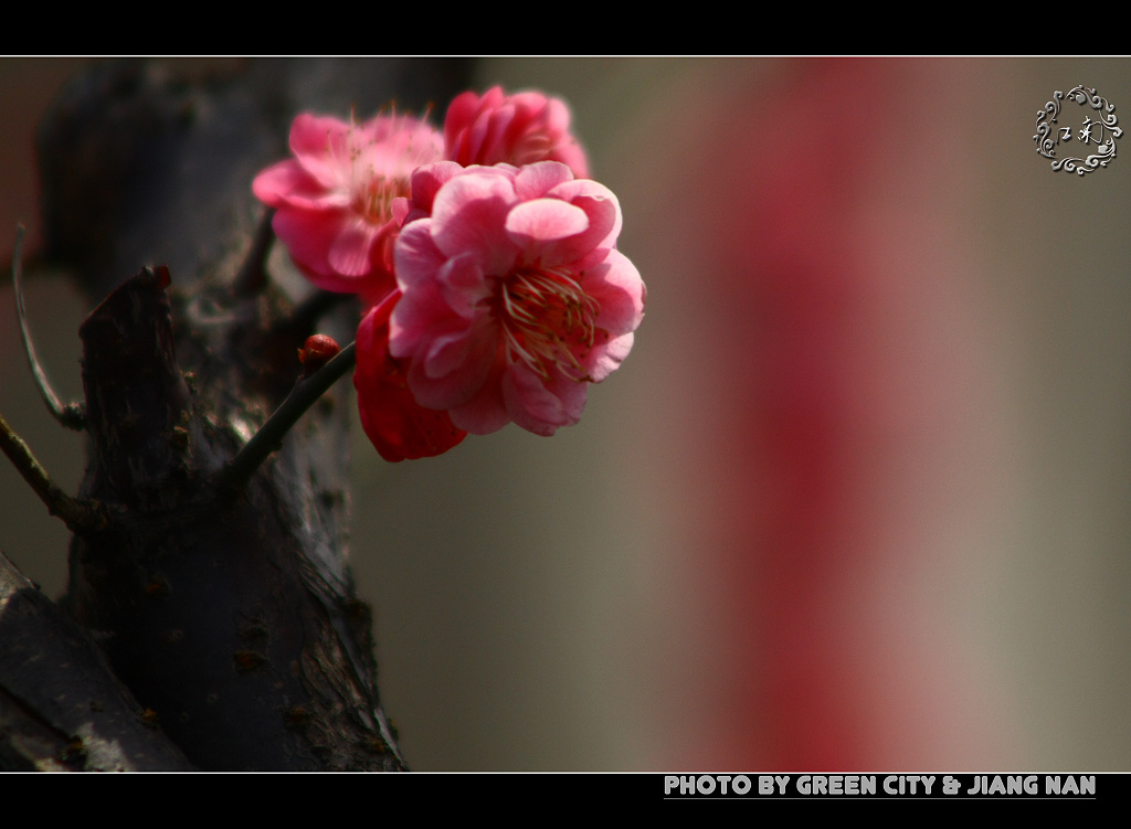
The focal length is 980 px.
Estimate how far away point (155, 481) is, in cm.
10.7
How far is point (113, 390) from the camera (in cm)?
10.6
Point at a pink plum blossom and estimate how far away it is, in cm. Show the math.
Pixel: (511, 293)
Edges: (505, 424), (511, 167)
Size in the image = √((511 - 505)² + (424 - 167)²) = 257 px
Physical size ≈ 2.4 cm
Depth = focal length · physical size / size in the image = 980 · 2.4 / 257 = 9.2 cm
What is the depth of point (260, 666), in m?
0.11
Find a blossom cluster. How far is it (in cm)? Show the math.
Pixel: (463, 264)
Edges: (310, 114), (581, 410)
Size in the image = √((581 - 310)² + (410 - 114)²) = 401 px
Physical size ≈ 3.8 cm
Depth = focal length · physical size / size in the image = 980 · 3.8 / 401 = 9.3 cm
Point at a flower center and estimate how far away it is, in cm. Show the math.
Pixel: (547, 321)
Edges: (520, 270), (578, 381)
Size in the image = √((578 - 520)² + (381 - 270)²) = 125 px
Physical size ≈ 1.2 cm
Depth = focal length · physical size / size in the image = 980 · 1.2 / 125 = 9.4 cm
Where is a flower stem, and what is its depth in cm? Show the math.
Pixel: (285, 418)
Edges: (224, 482), (353, 342)
Size in the image = √((353 - 224)² + (482 - 342)²) = 190 px
Physical size ≈ 2.0 cm
Depth = focal length · physical size / size in the image = 980 · 2.0 / 190 = 10.3 cm
